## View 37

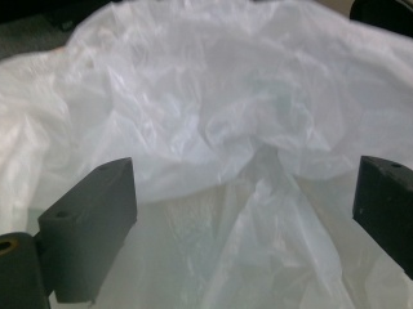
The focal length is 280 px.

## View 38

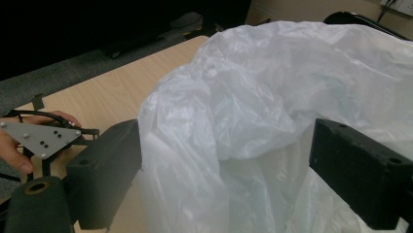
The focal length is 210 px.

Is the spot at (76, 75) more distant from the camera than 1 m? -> yes
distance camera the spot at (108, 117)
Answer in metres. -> 0.49 m
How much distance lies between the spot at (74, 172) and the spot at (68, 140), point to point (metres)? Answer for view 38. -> 0.31 m
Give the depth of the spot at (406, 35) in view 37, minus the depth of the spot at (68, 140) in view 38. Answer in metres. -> 0.30 m
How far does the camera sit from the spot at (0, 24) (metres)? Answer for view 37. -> 1.55 m
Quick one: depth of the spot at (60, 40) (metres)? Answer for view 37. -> 1.56 m
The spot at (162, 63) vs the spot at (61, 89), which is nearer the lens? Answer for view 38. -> the spot at (162, 63)
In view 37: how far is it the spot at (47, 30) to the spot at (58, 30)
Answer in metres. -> 0.06 m
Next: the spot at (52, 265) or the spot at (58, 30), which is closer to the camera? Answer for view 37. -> the spot at (52, 265)
